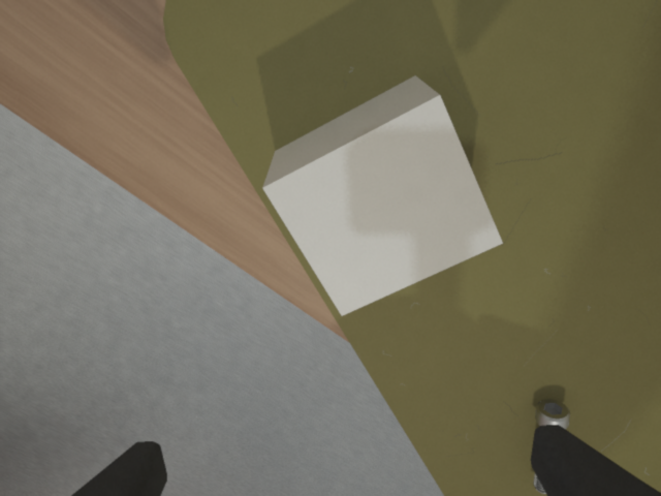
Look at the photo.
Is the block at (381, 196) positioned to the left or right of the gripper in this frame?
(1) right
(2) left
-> 1
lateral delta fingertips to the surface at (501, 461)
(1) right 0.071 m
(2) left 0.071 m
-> 1
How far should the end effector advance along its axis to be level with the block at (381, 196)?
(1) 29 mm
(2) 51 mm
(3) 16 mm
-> 2
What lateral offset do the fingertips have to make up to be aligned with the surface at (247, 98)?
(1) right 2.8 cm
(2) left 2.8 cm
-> 2
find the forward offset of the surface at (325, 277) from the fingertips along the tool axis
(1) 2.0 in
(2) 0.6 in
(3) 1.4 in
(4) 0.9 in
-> 1
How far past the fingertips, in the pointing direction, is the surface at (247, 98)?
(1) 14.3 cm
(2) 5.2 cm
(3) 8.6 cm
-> 3
